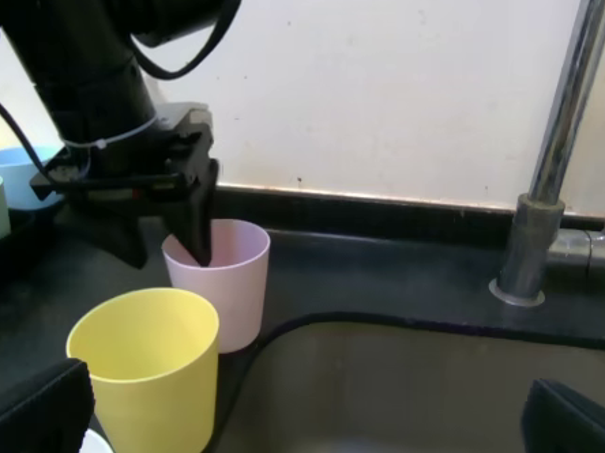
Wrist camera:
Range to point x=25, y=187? Approximately 46.4 centimetres.
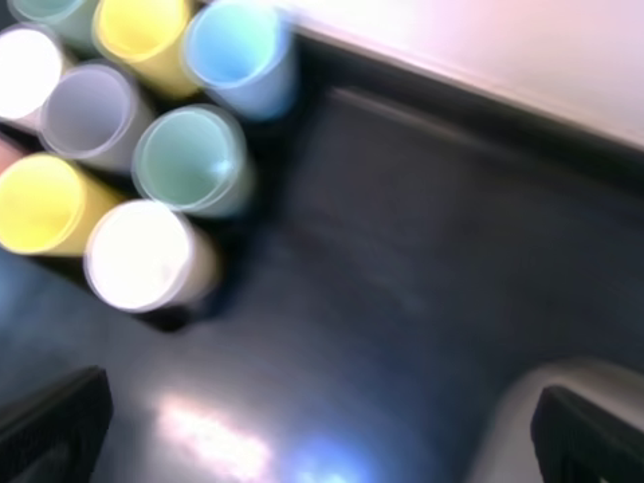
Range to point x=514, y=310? Approximately 35.0 centimetres.
